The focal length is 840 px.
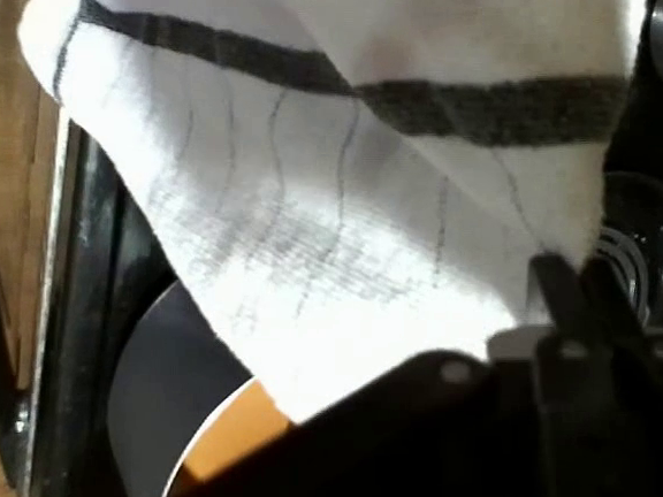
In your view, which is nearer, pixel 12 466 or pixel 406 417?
pixel 406 417

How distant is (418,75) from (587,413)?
3.90 inches

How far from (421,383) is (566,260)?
5.6 centimetres

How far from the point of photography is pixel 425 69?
7.09 inches

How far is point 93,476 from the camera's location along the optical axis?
0.555 metres

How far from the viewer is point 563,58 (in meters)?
0.166

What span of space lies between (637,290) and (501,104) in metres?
0.602

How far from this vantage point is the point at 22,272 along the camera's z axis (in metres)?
0.573

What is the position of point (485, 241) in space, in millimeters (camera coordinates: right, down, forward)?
(32, -2, 174)

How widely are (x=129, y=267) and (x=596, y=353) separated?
41.3cm

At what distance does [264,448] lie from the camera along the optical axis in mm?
106

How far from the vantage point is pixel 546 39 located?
0.549 feet

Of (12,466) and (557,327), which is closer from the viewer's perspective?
(557,327)

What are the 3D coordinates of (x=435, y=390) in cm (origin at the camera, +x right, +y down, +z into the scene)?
(1.4, 1.9, 11.5)

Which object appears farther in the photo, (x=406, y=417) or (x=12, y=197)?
(x=12, y=197)

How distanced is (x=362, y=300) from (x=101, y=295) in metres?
0.339

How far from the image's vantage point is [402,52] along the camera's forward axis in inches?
7.19

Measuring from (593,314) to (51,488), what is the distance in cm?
49.0

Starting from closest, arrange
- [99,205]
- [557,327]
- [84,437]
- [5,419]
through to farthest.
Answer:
[557,327] < [99,205] < [84,437] < [5,419]

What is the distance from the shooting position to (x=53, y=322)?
51.5cm

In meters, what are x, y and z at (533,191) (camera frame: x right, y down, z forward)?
(0.041, -0.011, 0.167)

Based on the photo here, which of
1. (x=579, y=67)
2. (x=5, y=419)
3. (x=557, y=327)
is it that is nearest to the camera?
(x=557, y=327)

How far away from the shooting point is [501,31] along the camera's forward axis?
17.1 centimetres
